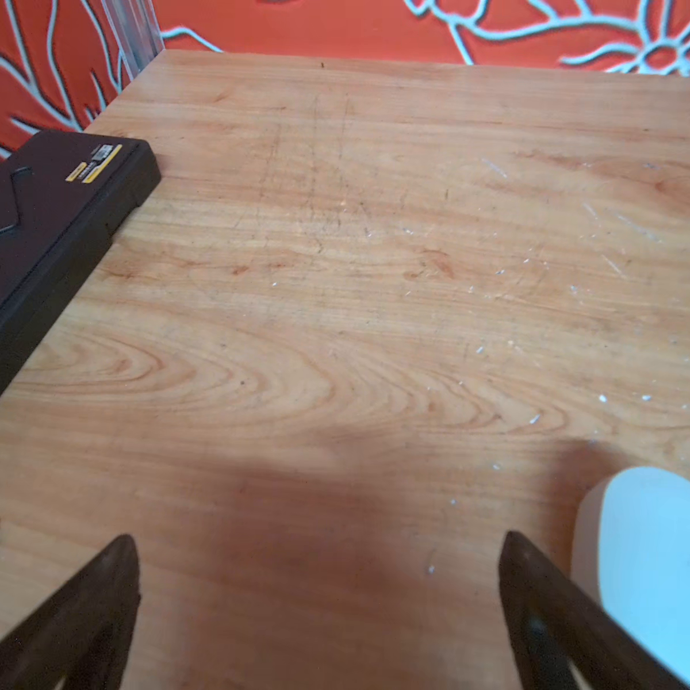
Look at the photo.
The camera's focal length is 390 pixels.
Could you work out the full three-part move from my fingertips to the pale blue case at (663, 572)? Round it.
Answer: 11 cm right, 3 cm down, 1 cm forward
